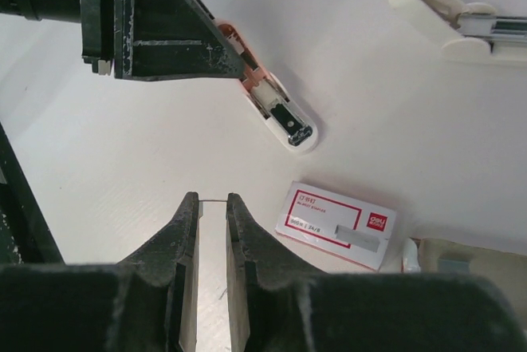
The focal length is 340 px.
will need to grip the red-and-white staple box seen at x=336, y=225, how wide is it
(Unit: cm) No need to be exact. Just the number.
4

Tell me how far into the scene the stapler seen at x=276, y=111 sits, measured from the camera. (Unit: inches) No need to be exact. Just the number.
10

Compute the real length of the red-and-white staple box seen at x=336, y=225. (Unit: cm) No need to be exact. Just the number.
7

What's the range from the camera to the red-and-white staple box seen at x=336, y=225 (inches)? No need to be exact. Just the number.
8

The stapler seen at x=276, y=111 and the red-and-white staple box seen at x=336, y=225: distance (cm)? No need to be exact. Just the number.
9

